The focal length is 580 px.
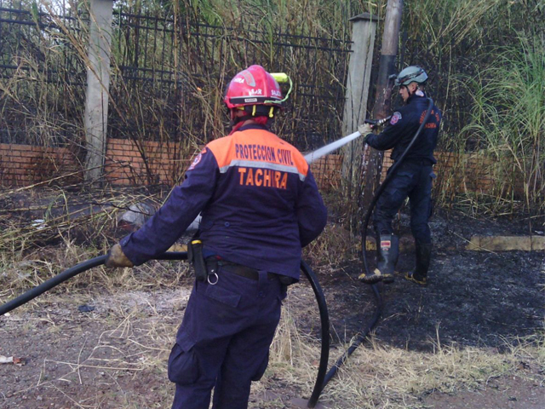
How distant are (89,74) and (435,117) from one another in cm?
406

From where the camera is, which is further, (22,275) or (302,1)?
(302,1)

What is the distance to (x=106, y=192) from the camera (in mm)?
6141

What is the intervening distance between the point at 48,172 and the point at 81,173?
0.41m

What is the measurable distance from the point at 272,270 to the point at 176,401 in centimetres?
77

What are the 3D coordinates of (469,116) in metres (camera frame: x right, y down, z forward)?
(2.76, -1.23, 8.12)

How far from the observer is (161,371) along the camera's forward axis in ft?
12.4

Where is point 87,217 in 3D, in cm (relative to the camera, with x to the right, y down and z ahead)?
(-176, 13, 552)

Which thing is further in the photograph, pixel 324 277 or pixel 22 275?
pixel 324 277

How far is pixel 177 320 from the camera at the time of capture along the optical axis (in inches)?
180

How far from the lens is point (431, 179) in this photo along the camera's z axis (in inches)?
231

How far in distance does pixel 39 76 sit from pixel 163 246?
5.09m

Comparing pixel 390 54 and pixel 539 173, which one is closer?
pixel 390 54

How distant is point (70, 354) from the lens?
396cm

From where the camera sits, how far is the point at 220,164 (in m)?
2.57

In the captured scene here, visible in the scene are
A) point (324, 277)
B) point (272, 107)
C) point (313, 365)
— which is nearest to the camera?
point (272, 107)

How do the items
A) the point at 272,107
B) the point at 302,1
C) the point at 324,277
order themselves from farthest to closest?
the point at 302,1 → the point at 324,277 → the point at 272,107

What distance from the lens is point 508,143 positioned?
25.2ft

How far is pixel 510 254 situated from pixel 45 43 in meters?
6.10

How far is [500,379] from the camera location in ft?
13.7

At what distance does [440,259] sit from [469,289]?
76cm

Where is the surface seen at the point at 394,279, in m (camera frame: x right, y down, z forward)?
(1.26, 0.78, 5.98)

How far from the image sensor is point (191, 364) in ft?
8.62
